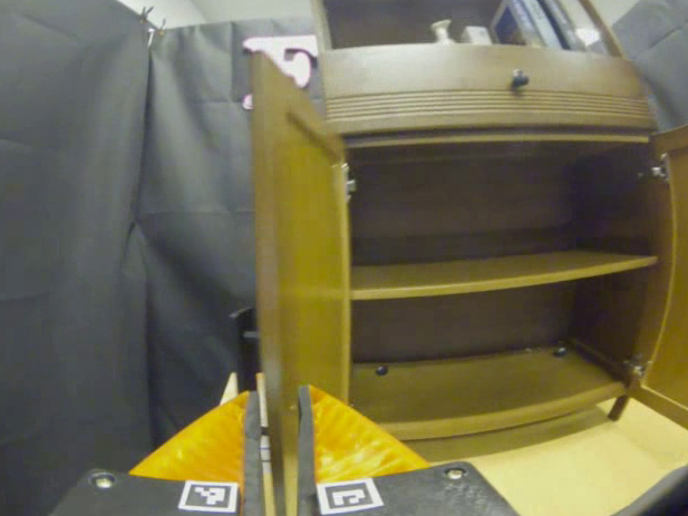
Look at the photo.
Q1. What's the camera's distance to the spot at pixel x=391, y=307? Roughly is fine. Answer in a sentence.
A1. The camera sees the spot at pixel x=391, y=307 at a depth of 810 millimetres.

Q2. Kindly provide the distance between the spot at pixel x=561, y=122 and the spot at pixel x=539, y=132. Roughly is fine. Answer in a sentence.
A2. distance from the spot at pixel x=561, y=122 to the spot at pixel x=539, y=132 is roughly 46 millimetres

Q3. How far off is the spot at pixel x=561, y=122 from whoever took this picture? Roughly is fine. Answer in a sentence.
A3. As far as I can tell, the spot at pixel x=561, y=122 is 446 millimetres from the camera.

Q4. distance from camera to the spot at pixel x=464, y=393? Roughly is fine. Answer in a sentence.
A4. The spot at pixel x=464, y=393 sits 650 millimetres from the camera.

